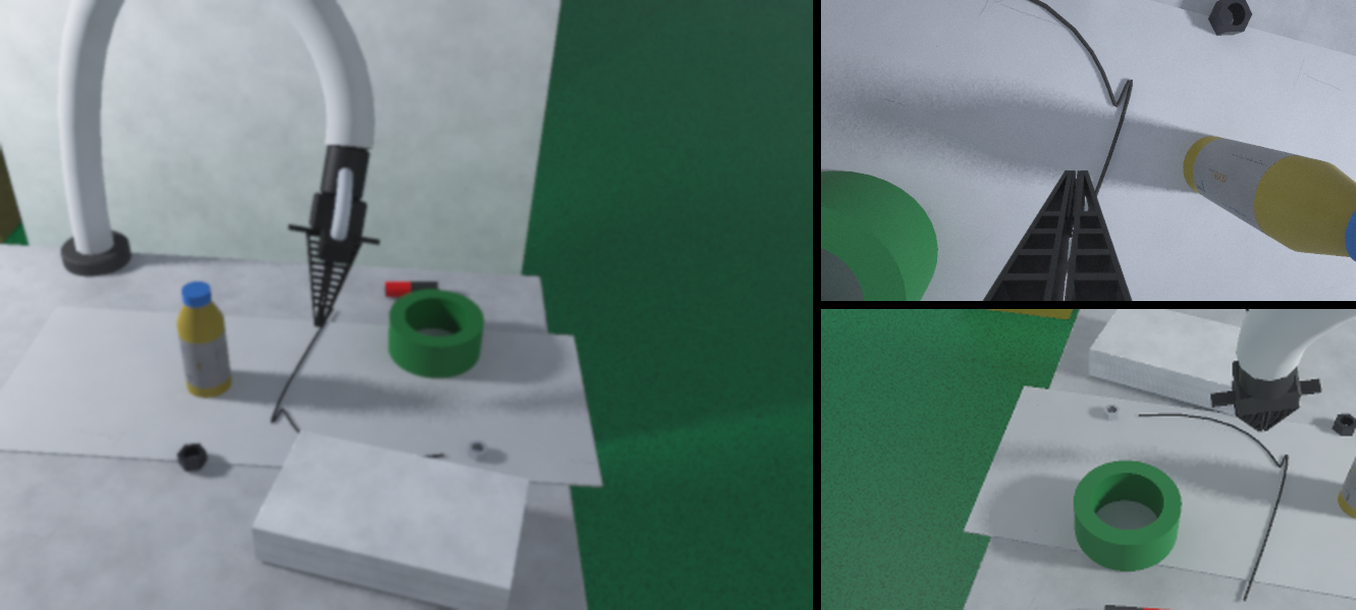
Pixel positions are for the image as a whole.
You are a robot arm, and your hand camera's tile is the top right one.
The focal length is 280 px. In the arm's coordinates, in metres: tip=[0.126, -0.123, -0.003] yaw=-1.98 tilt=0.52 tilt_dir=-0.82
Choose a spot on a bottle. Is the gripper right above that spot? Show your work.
Bottle: at (1310, 206)
Going straight down, the gripper lands at: (1059, 142)
Offset right in the picture ≈ 0.107 m
Offset up in the picture ≈ -0.016 m
Picture right, in the arm's axes = (cos(yaw), sin(yaw)) = (cos(-1.98), sin(-1.98)) = (-0.398, -0.917)
Picture up, in the arm's axes = (-sin(yaw), cos(yaw)) = (0.917, -0.398)
Move = offset right × picture right + offset up × picture up = 0.107 × (-0.398, -0.917) + (-0.016) × (0.917, -0.398) = (-0.057, -0.092) m
Goal = tip + move = (0.126, -0.123) + (-0.057, -0.092) = (0.069, -0.215) m
Length of the move = √((-0.057)² + (-0.092)²) = 0.108 m
Lined up (within 0.02 m)? 0.108 ≥ 0.02, so no
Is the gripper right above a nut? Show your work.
Nut: at (1237, 12)
Going straight down, the gripper lands at: (1059, 142)
Offset right in the picture ≈ 0.138 m
Offset up in the picture ≈ 0.100 m
Picture right, in the arm's axes = (cos(yaw), sin(yaw)) = (cos(-1.98), sin(-1.98)) = (-0.398, -0.917)
Picture up, in the arm's axes = (-sin(yaw), cos(yaw)) = (0.917, -0.398)
Move = offset right × picture right + offset up × picture up = 0.138 × (-0.398, -0.917) + 0.100 × (0.917, -0.398) = (0.037, -0.166) m
Goal = tip + move = (0.126, -0.123) + (0.037, -0.166) = (0.163, -0.289) m
Length of the move = √(0.037² + (-0.166)²) = 0.170 m
Lined up (within 0.02 m)? 0.170 ≥ 0.02, so no
